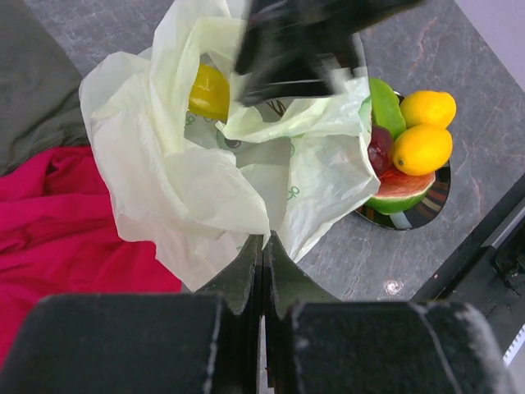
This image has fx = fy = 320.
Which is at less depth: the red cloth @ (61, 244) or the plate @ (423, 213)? red cloth
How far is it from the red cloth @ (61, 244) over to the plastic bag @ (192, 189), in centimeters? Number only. 19.3
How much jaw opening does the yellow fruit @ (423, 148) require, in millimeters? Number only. 74
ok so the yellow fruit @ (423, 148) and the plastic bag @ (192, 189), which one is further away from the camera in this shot yellow fruit
